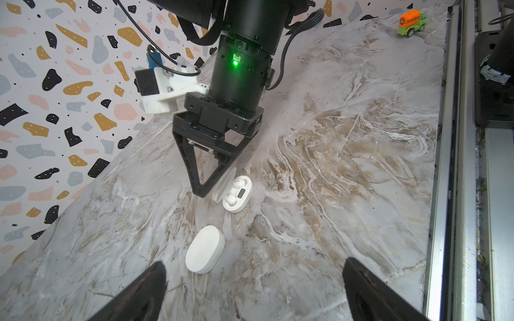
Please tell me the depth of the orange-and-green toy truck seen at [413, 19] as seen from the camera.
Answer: 35.1 cm
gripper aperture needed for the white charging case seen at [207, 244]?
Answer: 4.4 cm
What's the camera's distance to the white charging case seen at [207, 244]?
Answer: 24.5 cm
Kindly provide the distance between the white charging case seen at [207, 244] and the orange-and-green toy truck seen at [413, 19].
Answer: 53.7 cm
